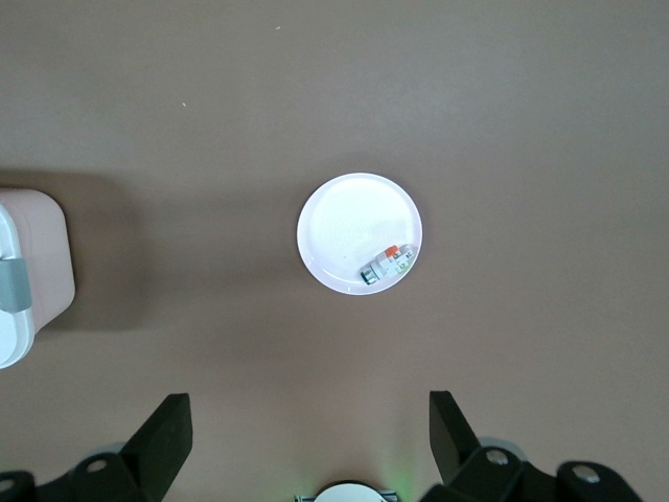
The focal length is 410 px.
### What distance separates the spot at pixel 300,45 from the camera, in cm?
55

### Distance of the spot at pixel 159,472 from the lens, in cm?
12

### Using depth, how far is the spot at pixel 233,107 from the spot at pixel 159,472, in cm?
54

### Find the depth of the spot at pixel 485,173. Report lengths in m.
0.59

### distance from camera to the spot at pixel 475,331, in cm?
66

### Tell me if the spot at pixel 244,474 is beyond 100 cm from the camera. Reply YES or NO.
NO

